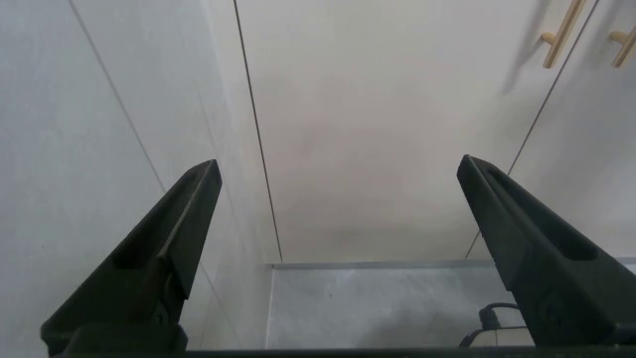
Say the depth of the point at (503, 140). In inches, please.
19 inches
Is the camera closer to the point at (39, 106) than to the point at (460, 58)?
yes
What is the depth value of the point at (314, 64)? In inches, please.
16 inches
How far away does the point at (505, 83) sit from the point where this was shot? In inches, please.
17 inches
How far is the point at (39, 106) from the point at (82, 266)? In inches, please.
3 inches
